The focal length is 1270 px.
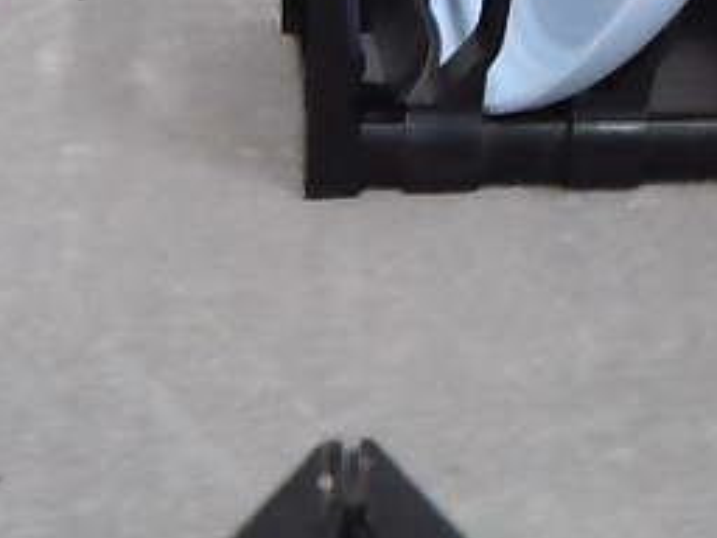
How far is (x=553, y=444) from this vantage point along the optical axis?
0.971ft

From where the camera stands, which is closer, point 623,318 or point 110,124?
point 623,318

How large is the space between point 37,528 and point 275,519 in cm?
16.9

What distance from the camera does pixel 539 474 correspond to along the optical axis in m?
0.287

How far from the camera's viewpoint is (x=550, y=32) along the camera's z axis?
36.3 centimetres

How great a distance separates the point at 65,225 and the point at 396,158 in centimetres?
9.6

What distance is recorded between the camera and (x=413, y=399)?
304 mm

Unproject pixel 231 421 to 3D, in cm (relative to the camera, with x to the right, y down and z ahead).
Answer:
(-2.9, 3.5, 29.4)

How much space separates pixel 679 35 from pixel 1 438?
0.291 metres

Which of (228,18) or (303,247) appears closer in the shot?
(303,247)

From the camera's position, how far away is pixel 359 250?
0.350 meters

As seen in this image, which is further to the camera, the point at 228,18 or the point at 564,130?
the point at 228,18

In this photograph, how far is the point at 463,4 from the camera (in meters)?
0.397

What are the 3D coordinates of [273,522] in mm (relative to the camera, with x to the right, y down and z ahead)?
(-7, 22, 110)

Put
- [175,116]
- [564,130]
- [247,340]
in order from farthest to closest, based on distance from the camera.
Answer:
[175,116] → [564,130] → [247,340]

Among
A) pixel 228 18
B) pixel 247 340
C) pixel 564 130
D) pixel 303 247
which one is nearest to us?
pixel 247 340

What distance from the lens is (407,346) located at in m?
0.320

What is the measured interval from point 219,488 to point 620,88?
0.178 m

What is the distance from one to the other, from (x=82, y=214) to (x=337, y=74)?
0.081m

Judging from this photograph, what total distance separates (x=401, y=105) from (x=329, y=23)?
43 millimetres

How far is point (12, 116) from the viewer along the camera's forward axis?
393mm

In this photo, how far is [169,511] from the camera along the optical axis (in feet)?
0.891

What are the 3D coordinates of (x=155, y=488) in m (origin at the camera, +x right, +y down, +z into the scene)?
(-0.044, 0.048, 0.276)
